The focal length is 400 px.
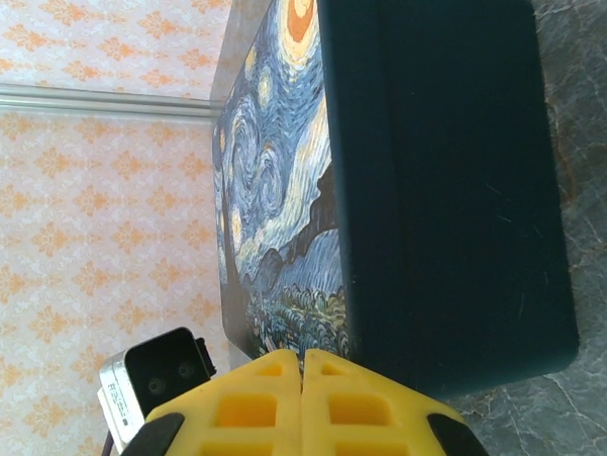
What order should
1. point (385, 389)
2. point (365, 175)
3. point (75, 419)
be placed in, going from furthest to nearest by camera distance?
1. point (75, 419)
2. point (365, 175)
3. point (385, 389)

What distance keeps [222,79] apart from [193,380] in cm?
54.2

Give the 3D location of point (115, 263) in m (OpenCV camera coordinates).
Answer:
(-0.338, 0.063, 0.709)

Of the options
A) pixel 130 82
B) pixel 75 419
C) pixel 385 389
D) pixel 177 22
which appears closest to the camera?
pixel 385 389

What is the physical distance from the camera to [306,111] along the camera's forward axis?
0.106 m

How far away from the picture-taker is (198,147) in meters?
0.808

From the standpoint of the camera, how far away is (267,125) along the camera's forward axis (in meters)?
0.141

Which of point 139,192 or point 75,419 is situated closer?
point 75,419

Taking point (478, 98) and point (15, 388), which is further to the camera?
point (15, 388)

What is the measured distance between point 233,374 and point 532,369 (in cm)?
8.2

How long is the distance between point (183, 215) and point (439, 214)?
2.364 ft

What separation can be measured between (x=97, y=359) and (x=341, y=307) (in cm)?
70.6

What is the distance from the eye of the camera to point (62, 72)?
2.209 feet

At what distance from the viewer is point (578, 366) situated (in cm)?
11.5

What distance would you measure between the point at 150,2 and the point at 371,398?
0.628m

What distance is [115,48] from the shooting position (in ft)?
2.058

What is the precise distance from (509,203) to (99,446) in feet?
2.461

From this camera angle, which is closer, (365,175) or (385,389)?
(385,389)

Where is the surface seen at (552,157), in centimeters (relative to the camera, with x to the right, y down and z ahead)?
(7.5, -2.1, 11.6)

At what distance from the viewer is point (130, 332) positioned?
692 millimetres

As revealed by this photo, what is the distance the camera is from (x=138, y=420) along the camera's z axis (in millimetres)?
174

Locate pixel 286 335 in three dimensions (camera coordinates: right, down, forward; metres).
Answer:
(-0.006, 0.035, 0.131)

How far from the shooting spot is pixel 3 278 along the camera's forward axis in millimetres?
646
